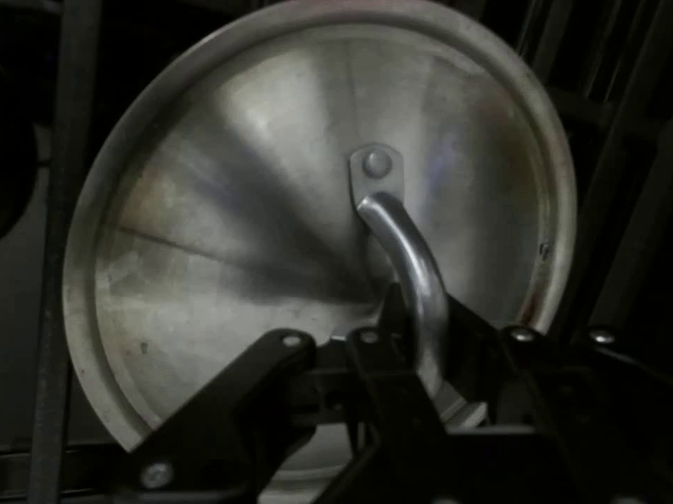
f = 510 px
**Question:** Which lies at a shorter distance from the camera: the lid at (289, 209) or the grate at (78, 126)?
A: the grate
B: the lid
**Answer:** A

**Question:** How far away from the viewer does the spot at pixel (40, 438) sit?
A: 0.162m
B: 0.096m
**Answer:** A

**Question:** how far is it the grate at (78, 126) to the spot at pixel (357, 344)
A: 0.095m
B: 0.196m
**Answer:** A

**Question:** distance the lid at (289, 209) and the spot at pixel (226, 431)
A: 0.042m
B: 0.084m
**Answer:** B

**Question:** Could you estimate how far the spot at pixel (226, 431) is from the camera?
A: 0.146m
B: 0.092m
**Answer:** B

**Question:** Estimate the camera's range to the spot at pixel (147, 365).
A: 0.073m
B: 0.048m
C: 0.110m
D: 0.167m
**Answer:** D

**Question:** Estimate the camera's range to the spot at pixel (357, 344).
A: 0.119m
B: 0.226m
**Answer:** A

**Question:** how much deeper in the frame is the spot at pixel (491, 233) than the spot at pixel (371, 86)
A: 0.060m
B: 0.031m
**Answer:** B

